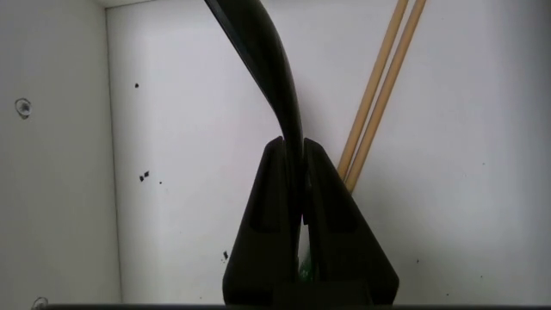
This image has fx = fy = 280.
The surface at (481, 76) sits 6.8 in from the camera.
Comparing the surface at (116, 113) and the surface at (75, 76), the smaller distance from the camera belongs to the surface at (75, 76).
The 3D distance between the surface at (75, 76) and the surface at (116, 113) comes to 1.5 in.
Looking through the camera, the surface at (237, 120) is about 7.6 in away.
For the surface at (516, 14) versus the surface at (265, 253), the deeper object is the surface at (516, 14).
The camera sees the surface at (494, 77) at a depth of 6.8 in.
